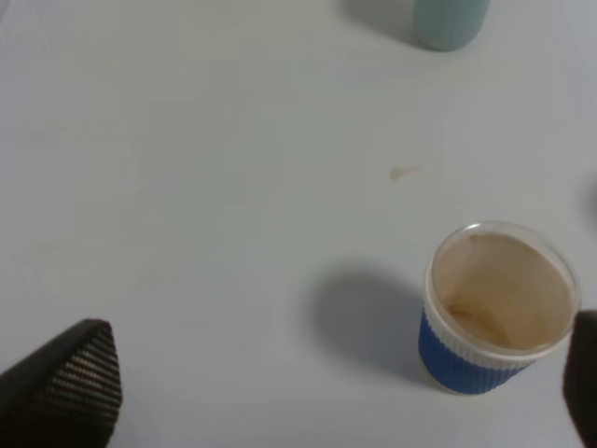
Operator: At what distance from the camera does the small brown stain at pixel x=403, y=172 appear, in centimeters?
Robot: 42.4 cm
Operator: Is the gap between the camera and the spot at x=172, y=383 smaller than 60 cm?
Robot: yes
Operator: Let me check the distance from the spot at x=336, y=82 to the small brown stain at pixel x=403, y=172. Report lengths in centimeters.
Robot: 10.7 cm
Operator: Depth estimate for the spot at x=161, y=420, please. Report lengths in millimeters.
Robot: 320 mm
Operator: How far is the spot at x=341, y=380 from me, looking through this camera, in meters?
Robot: 0.333 m
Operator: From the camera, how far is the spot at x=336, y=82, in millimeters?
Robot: 478 mm
